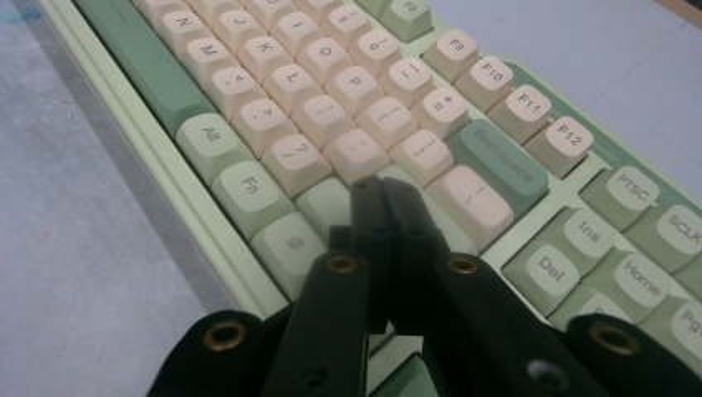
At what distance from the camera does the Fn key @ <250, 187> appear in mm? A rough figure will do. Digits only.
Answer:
110
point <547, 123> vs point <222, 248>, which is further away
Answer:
point <547, 123>
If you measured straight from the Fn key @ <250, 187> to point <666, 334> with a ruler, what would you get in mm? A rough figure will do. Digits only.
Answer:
129
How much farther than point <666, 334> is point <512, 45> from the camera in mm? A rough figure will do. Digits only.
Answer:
120
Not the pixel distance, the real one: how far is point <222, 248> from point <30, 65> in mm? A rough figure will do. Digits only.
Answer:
132
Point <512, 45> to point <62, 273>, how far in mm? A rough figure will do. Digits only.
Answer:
252
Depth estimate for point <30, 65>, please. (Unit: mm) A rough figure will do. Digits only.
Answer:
154
